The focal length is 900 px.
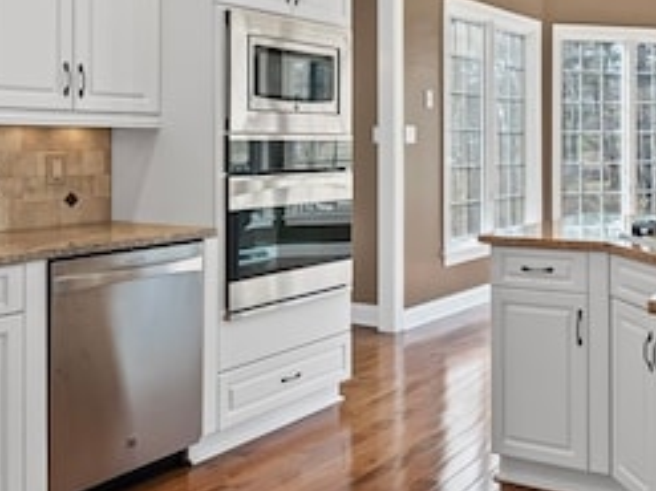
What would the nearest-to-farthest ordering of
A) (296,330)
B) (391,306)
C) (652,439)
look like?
(652,439) → (296,330) → (391,306)

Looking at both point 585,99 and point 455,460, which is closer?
point 455,460

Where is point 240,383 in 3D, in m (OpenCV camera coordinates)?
(-0.31, 0.51, 3.66)

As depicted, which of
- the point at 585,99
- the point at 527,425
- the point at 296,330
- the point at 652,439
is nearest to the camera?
the point at 652,439

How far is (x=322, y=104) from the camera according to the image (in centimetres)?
383

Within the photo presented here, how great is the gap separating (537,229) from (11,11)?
1.91 meters

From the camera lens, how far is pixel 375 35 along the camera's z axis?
18.0 ft

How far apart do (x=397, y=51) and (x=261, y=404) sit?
245cm

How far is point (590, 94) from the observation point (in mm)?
6871

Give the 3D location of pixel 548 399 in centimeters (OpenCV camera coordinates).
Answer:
(74, 51, 303)

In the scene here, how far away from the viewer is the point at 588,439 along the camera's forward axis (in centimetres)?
294

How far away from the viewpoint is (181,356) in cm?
341

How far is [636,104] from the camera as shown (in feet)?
22.8

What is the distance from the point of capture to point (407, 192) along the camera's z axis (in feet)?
18.3

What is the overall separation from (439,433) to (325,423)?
505 millimetres

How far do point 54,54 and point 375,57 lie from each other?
2.65 metres

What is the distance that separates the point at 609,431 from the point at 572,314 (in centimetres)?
38

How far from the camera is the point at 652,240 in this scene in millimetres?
2719

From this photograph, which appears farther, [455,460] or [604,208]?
[604,208]

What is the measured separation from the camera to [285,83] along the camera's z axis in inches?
144

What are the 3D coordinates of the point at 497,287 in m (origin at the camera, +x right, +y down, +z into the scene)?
(0.59, 0.15, 3.12)

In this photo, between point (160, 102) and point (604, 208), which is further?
point (604, 208)

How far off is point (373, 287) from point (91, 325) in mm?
2841
